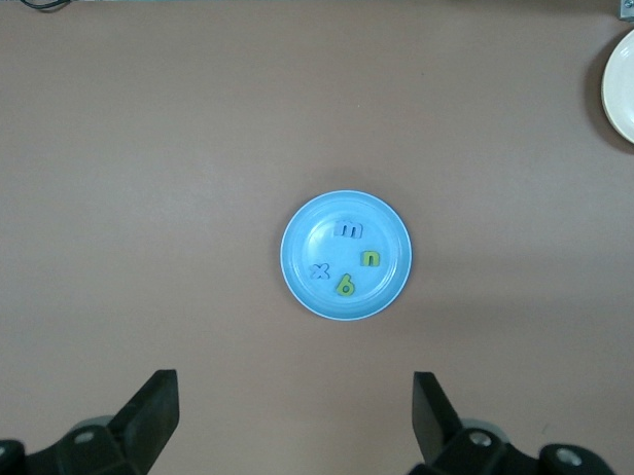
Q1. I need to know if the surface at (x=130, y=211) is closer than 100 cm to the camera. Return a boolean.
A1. True

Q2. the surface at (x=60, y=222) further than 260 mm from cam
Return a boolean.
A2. True

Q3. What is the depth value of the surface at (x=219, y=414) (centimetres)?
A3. 64.6 cm.

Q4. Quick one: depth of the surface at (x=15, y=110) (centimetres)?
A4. 64.0 cm.

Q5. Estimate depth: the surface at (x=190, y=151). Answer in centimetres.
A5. 63.6 cm.

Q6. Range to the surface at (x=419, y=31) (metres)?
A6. 0.625 m.

